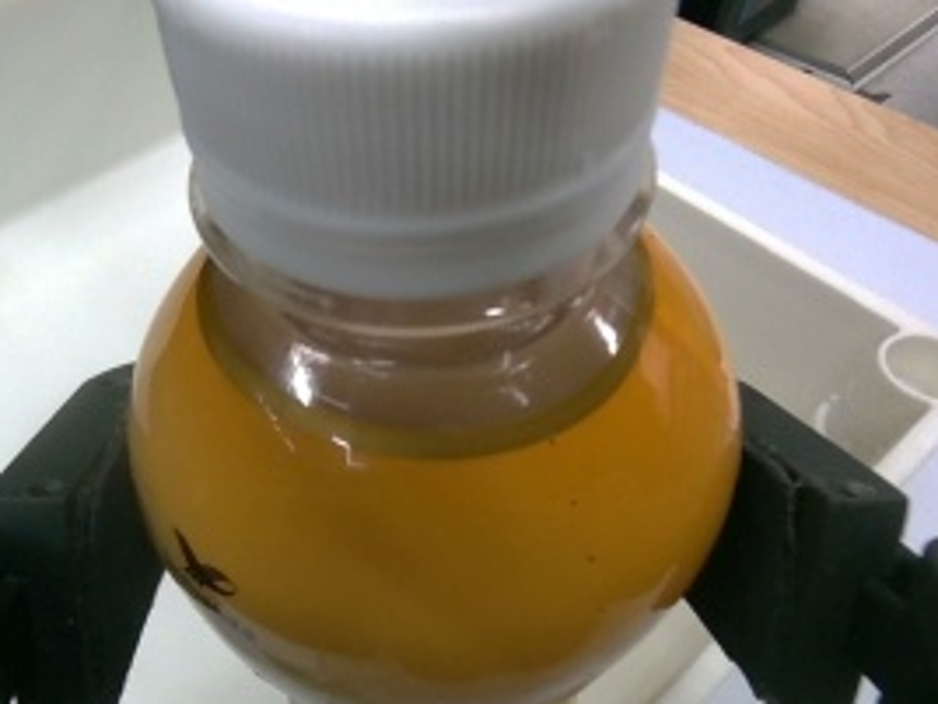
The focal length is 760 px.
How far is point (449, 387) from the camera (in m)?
0.06
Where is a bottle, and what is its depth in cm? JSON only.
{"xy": [435, 404], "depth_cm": 6.2}
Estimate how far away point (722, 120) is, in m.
0.35
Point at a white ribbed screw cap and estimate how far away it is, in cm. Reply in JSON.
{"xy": [414, 103], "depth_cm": 4.6}
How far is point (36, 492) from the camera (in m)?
0.07
